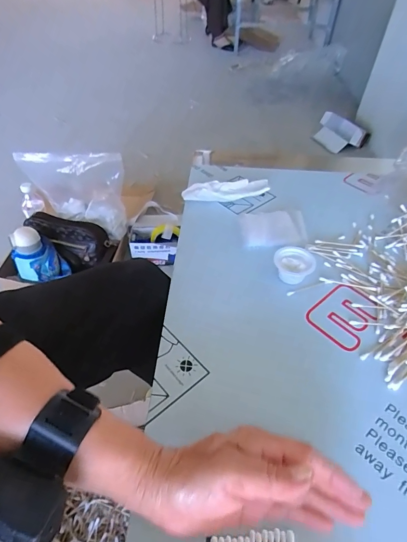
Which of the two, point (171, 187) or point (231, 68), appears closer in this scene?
point (171, 187)

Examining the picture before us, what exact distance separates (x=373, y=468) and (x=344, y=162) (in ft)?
1.904

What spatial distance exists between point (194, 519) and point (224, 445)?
0.048m

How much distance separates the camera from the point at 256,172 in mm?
658

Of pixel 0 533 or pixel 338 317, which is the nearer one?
pixel 0 533

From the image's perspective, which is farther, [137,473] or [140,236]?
[140,236]

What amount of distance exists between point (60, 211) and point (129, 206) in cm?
37.5

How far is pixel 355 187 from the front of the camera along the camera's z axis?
24.45 inches

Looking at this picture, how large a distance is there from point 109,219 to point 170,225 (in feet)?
0.611

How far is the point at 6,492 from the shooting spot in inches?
8.07

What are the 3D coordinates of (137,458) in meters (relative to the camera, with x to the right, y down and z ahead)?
(-0.046, 0.129, 0.237)

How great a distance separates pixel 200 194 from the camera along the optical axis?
57.4 cm

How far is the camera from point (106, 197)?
1012mm

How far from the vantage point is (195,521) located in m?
0.223

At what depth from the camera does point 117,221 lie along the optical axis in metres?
1.055

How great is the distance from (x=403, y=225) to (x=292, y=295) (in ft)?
0.741

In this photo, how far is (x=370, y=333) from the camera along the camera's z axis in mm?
407

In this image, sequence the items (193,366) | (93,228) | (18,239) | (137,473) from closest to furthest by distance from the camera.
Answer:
(137,473) → (193,366) → (18,239) → (93,228)

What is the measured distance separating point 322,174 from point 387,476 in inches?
20.06

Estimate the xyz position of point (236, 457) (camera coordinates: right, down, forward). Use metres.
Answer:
(0.022, 0.123, 0.227)

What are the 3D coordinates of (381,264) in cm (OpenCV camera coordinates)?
(25.1, -1.0, 48.1)

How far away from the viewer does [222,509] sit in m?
0.218

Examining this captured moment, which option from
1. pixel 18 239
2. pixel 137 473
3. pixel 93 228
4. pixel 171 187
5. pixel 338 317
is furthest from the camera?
pixel 171 187
